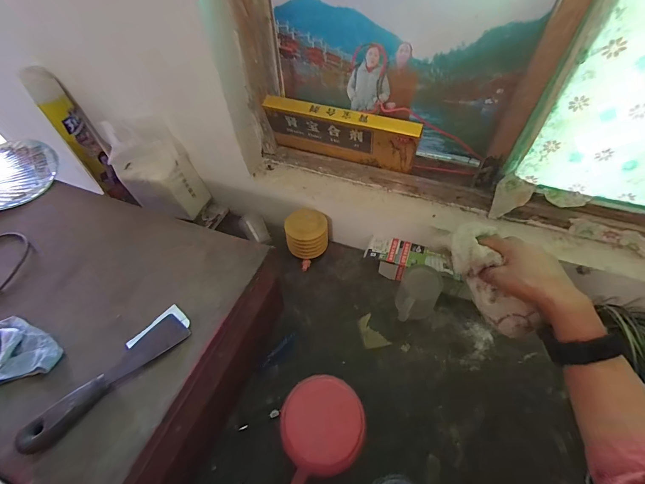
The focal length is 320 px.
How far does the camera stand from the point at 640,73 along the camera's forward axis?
16.44 inches

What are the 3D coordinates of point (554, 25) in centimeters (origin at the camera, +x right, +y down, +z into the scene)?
(29.5, -27.5, 40.8)

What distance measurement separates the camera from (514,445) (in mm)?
518

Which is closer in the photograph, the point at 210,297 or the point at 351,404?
the point at 351,404

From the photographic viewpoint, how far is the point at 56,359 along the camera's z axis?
39.9 cm

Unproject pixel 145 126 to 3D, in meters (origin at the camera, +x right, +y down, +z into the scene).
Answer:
(-0.371, -0.241, 0.658)

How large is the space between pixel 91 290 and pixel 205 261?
18.6 cm

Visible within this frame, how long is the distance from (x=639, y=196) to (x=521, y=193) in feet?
0.572

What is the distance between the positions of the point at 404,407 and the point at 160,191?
0.673 m

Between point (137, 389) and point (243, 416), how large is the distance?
0.764ft

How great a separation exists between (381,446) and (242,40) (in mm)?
723

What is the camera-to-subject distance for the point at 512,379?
1.883 feet

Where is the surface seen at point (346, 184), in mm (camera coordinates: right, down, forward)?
(53, -126, 704)

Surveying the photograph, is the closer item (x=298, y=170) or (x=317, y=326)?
(x=317, y=326)

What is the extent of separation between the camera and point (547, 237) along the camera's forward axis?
0.615 meters

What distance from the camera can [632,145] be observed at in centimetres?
49.0

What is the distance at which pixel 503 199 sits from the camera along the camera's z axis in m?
0.603

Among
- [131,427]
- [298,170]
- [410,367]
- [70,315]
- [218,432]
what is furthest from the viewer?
[298,170]

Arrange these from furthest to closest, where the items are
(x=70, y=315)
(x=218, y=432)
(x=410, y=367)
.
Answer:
(x=410, y=367)
(x=218, y=432)
(x=70, y=315)

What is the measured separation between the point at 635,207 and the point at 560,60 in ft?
1.014

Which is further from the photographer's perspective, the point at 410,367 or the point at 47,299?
the point at 410,367

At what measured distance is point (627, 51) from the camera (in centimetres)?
40.7

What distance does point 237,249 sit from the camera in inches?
19.38
